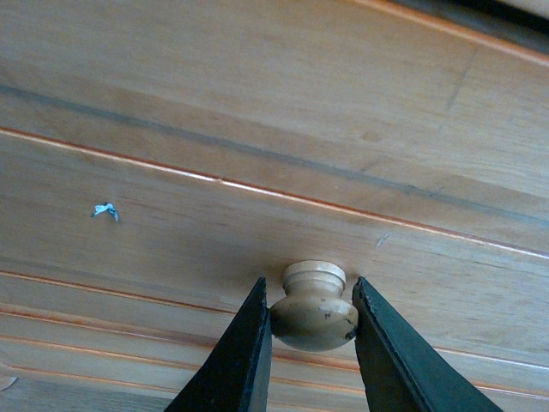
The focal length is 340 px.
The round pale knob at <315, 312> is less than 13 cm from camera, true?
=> yes
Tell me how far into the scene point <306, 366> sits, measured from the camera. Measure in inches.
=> 6.6 in
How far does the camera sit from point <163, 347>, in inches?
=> 6.5 in
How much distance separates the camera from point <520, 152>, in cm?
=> 6.2 cm
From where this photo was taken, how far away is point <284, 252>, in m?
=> 0.091 m
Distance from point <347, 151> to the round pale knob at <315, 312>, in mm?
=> 40 mm
